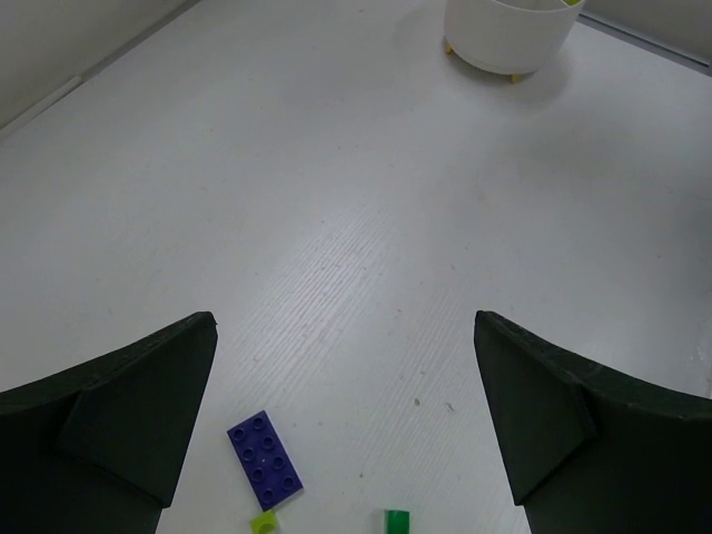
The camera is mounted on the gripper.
<question>Right or left: which way to slide the gripper toward the purple brick? Answer in JSON.</question>
<answer>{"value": "left"}</answer>
<question>how far is the purple brick in front of gripper along the direction its pointing
In mm, please. Answer in JSON.</question>
<answer>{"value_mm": 13}</answer>
